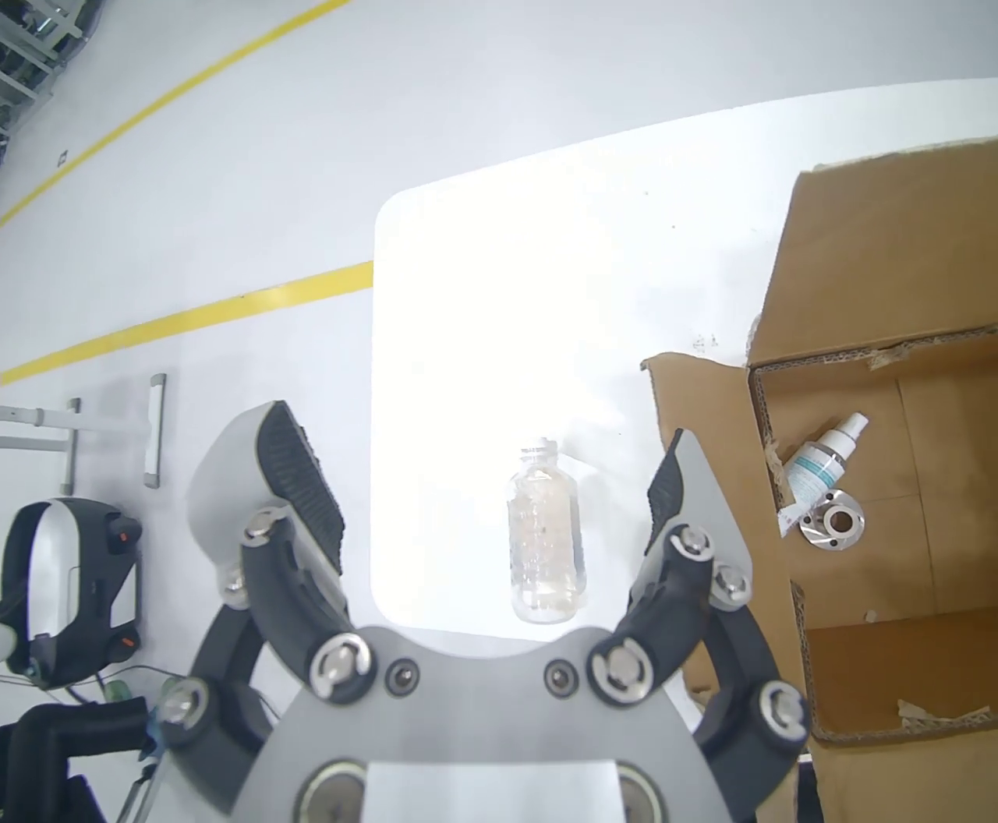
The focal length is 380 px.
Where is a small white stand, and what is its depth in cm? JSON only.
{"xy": [98, 424], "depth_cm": 130.5}
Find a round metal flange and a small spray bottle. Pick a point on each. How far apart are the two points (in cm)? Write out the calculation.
Round metal flange: at (833, 527), depth ≈ 32.0 cm
Small spray bottle: at (815, 467), depth ≈ 31.4 cm
Gap in the image plane ≈ 6.2 cm
Depth gap = 32.0 - 31.4 = 0.6 cm
Distance = √(gap in the image plane² + depth gap²) = √(6.2² + 0.6²) = 6.2 cm
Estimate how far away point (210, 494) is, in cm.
8.9
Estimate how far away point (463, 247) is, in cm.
46.0
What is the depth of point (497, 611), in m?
0.408
